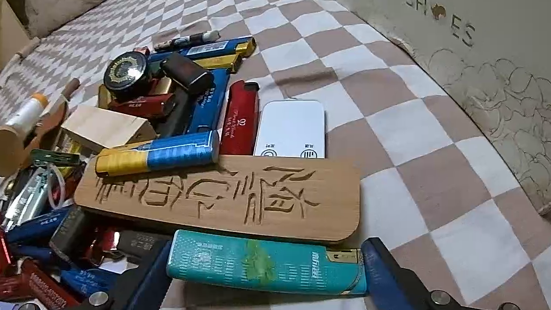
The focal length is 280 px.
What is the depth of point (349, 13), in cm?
23.5
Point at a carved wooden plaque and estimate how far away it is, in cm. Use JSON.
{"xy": [300, 198], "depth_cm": 12.1}
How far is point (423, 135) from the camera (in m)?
0.133
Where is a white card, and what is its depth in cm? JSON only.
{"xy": [292, 128], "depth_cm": 15.7}
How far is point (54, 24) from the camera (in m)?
0.666
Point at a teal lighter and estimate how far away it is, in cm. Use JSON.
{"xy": [212, 259], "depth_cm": 10.0}
